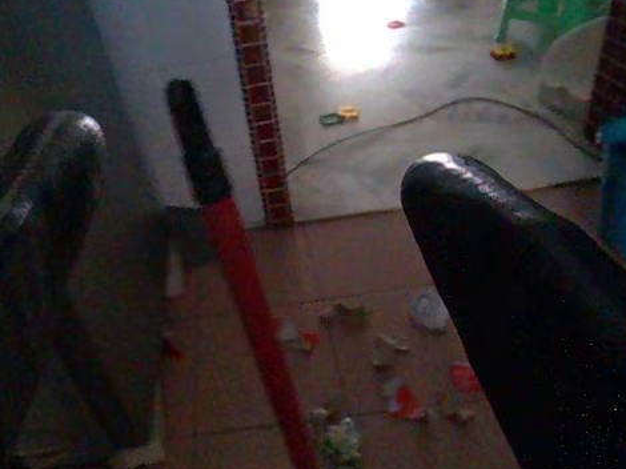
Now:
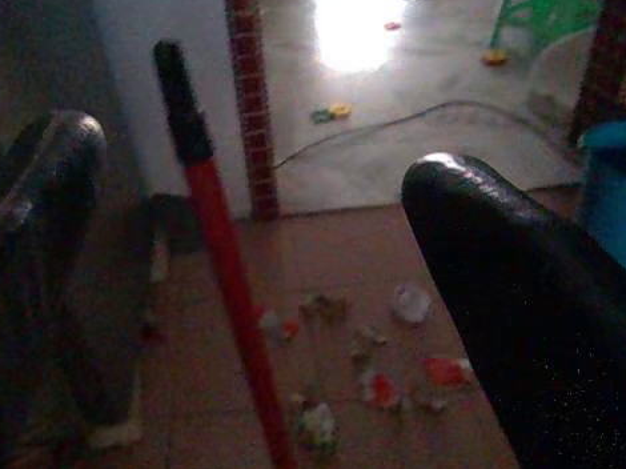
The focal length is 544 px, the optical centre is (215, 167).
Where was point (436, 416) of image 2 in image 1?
[463, 426]
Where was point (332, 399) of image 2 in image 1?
[356, 411]
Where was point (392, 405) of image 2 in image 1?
[417, 416]
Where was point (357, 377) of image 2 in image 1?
[381, 388]
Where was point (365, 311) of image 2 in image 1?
[385, 318]
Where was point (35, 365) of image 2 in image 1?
on the gripper
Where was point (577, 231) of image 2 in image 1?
on the gripper
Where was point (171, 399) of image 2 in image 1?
[192, 417]
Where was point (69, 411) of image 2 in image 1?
[90, 435]
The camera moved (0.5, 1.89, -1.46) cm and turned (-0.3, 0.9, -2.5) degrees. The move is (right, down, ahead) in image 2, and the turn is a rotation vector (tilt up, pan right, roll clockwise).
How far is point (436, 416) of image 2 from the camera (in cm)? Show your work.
Same point in image 1: (463, 426)
Lens distortion: small
With the camera's turn undone = (463, 426) rotated by (0.3, -0.9, 2.5) degrees = (441, 431)
Parallax in y = 431 - 416 = 15 px
Pixels from centre = 431 - 167 = 264 px
Depth = (focal length × move down - pixels from centre × move ahead) / parallax = (544 × 1.89 - 264 × (-1.46)) / 15 = (1028.16 - (-385.44)) / 15 = 1413.6 / 15 = 94.2 cm
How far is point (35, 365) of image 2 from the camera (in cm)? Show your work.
Same point in image 1: it moves with the camera, so can't triangulate
Depth ≈ 7.6 cm
